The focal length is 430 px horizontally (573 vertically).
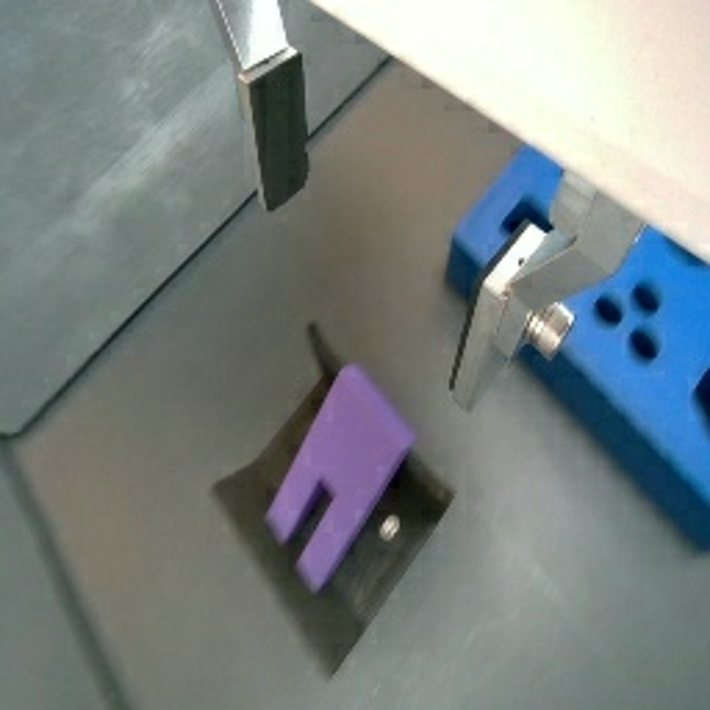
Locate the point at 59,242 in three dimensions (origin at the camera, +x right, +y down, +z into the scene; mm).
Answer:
(-233, -68, 348)

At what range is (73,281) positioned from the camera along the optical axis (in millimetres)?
355

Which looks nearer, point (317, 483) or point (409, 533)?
point (317, 483)

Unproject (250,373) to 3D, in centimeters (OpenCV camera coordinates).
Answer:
(-7.9, 1.1, 35.6)

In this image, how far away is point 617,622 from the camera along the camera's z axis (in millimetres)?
280

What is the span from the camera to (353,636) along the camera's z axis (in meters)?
0.28

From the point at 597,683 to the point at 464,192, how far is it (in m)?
0.29

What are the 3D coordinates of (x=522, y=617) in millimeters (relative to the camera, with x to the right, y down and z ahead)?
(117, 131, 286)

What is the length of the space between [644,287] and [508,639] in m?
0.20

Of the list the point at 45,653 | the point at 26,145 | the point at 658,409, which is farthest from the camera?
the point at 26,145

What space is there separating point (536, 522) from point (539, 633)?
0.05 metres

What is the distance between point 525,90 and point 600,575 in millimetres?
288

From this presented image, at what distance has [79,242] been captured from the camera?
35.3 centimetres

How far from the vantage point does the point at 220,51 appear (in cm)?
37.5

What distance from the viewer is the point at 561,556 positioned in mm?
294

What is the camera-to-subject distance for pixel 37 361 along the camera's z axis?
35.3 centimetres

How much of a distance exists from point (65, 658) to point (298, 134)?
30.8 centimetres

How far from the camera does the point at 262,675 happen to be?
0.953ft

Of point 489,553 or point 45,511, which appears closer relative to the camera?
point 489,553

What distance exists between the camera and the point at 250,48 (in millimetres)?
137

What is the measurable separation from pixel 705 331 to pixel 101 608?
441 mm

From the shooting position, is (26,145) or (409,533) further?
(26,145)

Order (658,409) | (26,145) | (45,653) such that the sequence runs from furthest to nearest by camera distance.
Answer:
(26,145)
(45,653)
(658,409)
